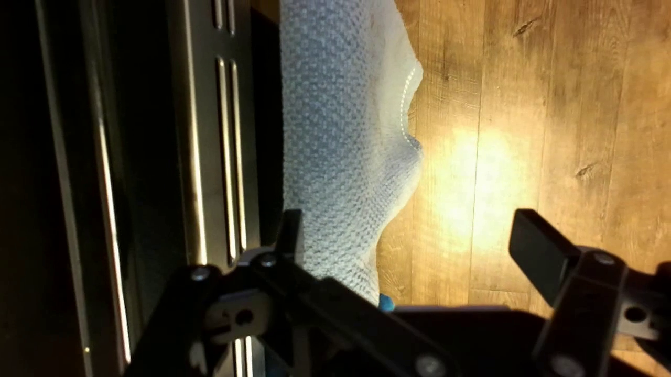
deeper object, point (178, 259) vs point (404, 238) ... point (404, 238)
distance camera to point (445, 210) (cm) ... 104
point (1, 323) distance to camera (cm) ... 14
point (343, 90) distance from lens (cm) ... 18
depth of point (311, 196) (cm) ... 18
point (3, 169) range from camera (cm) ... 13
